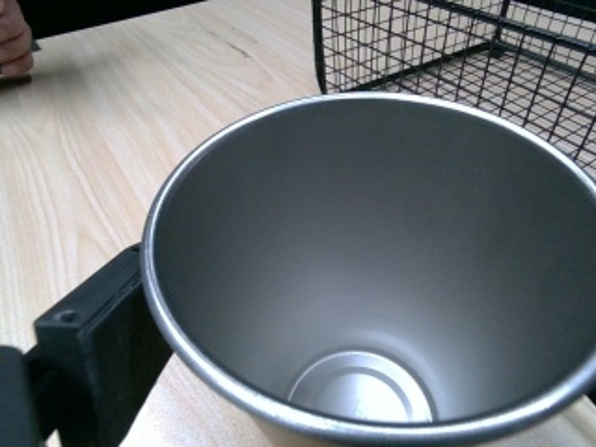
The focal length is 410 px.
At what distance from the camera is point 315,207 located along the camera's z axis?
0.364 feet

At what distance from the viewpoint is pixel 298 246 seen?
11.6 cm

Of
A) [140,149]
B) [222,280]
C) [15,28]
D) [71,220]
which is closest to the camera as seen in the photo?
[222,280]

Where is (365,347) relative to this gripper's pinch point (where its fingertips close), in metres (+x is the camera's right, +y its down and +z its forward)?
(0.010, 0.037, 0.030)

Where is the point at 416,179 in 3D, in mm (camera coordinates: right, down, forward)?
(30, -11, 101)

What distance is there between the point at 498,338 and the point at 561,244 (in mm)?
28

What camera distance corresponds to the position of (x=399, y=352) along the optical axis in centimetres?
13.5

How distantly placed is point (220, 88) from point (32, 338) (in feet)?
0.806

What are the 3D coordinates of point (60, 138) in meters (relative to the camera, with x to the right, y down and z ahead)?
(-0.179, -0.064, 0.312)

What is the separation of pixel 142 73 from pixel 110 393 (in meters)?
0.384

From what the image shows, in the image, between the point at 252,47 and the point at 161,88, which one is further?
the point at 252,47

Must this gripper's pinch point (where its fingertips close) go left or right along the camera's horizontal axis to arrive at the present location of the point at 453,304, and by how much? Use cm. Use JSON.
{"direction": "right", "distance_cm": 2.9}

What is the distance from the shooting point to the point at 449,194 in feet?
0.321

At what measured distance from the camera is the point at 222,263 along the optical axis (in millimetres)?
94

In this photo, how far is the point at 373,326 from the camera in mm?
138

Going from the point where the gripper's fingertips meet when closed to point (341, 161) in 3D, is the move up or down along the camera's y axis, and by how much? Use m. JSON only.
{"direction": "up", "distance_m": 0.022}

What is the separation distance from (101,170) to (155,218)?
0.776 feet

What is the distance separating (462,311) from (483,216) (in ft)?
0.092

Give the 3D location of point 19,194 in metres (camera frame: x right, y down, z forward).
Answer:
(-0.179, -0.019, 0.267)

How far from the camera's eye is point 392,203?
0.110m

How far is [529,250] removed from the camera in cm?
8.3

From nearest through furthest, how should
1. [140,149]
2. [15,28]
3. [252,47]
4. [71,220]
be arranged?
[71,220] < [140,149] < [15,28] < [252,47]

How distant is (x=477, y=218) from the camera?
0.095m

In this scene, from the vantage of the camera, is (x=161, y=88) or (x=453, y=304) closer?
(x=453, y=304)

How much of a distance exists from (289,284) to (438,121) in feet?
0.200

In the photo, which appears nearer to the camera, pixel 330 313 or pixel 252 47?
pixel 330 313

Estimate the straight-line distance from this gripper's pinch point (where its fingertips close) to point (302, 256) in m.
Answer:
0.015
